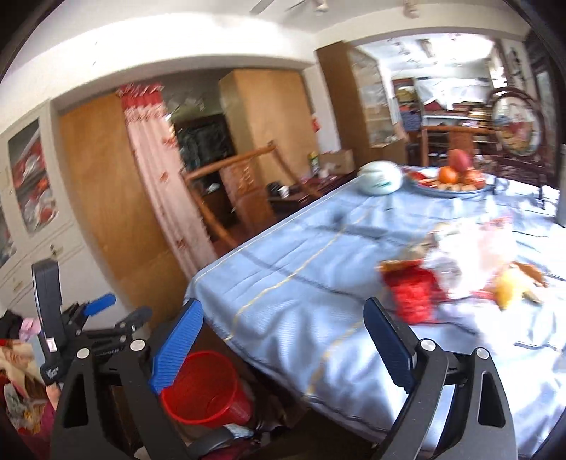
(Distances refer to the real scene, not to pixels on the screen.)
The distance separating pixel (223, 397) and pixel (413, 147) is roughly 407 cm.
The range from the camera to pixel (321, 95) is 227 cm.
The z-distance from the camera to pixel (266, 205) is 108 cm.
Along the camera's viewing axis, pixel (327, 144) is 264 cm out.
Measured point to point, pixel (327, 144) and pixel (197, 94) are 192 cm apart.
